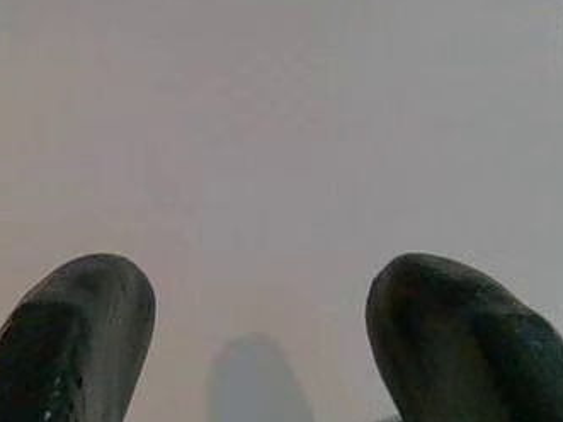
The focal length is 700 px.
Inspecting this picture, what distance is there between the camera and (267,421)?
14.6 centimetres

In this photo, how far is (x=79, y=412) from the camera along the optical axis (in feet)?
0.213

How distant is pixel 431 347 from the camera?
0.086 metres

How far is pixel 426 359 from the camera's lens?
8.8cm

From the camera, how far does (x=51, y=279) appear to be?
3.39 inches

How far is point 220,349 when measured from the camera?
15.9cm

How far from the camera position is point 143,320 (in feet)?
0.336

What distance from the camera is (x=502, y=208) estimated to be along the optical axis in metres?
0.195

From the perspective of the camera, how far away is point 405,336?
9.4cm

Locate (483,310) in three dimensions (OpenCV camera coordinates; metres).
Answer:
(0.023, 0.011, 0.080)
